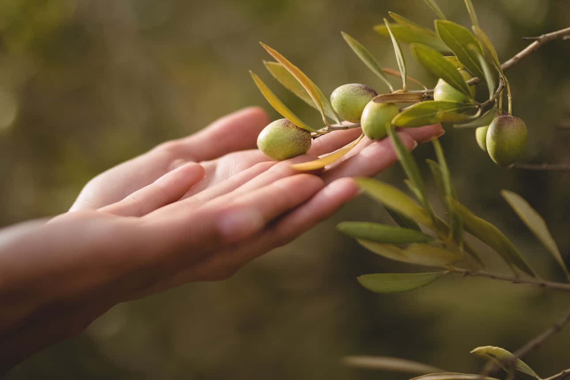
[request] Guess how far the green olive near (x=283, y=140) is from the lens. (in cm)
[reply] 29.9 cm
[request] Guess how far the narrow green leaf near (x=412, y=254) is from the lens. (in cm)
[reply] 23.4 cm
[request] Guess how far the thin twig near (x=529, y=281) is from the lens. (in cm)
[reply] 21.6 cm
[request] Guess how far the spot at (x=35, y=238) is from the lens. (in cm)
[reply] 22.9 cm
